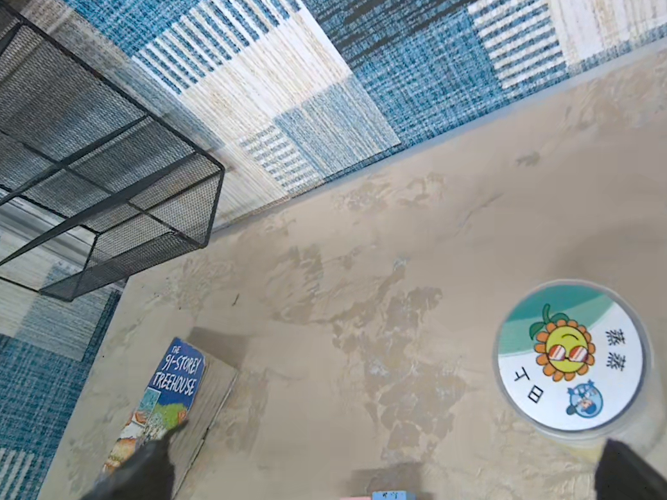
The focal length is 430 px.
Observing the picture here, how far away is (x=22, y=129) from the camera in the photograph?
0.611 meters

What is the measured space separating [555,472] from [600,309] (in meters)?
0.121

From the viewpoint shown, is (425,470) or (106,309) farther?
(106,309)

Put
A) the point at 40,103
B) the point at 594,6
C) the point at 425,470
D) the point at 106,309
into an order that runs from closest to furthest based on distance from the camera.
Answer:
the point at 425,470
the point at 594,6
the point at 40,103
the point at 106,309

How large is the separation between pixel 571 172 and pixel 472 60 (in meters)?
0.167

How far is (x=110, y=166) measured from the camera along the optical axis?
678 millimetres

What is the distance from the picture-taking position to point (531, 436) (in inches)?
11.78

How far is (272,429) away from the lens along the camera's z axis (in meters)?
0.457

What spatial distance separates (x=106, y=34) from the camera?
0.504 meters

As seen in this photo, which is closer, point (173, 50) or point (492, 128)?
point (492, 128)

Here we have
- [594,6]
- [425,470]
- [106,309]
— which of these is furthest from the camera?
[106,309]

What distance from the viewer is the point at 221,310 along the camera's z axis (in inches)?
24.23

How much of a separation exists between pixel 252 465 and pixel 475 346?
0.251 m

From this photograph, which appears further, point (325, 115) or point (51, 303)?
point (51, 303)

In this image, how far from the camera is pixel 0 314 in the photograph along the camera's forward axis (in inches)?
30.36

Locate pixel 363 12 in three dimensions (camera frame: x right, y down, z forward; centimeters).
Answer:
(3.2, -22.9, 43.4)

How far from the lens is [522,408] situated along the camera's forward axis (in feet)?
0.754

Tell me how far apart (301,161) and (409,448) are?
0.386m

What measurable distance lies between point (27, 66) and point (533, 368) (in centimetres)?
57.9

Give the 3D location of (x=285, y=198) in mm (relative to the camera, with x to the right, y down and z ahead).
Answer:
(-69, -75, 671)

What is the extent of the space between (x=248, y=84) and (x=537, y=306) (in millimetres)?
418

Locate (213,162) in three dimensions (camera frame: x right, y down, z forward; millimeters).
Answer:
(-158, -112, 605)

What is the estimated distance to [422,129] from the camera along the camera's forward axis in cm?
53.5
